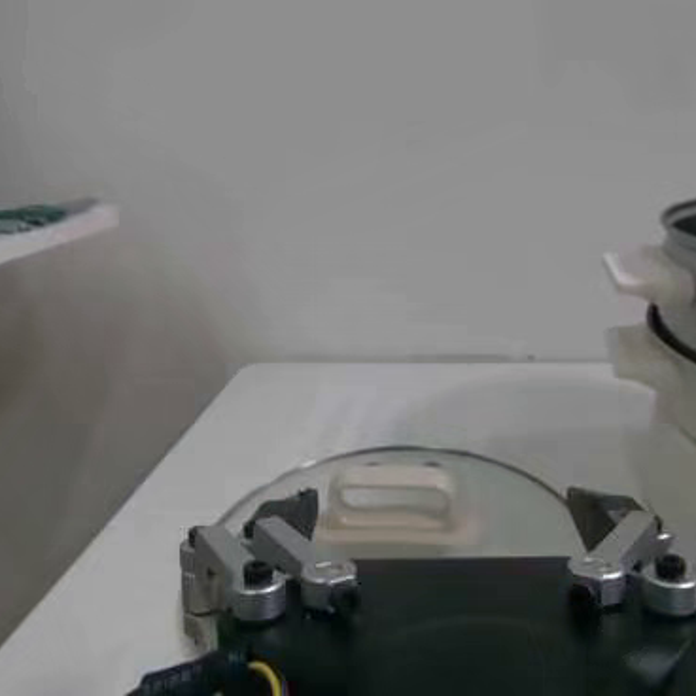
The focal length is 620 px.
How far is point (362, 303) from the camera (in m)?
0.762
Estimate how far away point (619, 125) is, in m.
0.656
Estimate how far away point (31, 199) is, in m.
0.755
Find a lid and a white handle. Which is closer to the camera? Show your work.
Lid: at (413, 502), depth ≈ 42.7 cm
White handle: at (647, 277), depth ≈ 38.7 cm
Depths: 38.7 < 42.7
Closer: white handle
